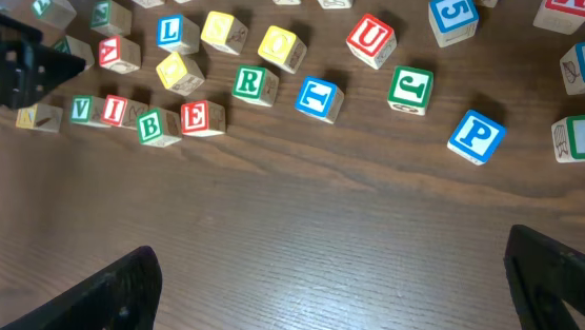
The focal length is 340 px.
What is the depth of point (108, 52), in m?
0.373
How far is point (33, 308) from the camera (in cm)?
39.8
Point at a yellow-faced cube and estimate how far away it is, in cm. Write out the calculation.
Pixel: (282, 46)
Edges: (263, 38), (302, 58)
Size in pixels = √((302 − 263)² + (58 − 38)²) = 44 px
Real size ≈ 4.0 cm
Distance from the camera = focal length × real size ÷ size in pixels = 340 × 4.0 ÷ 44 = 30.9 cm
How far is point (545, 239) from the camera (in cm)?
8.2
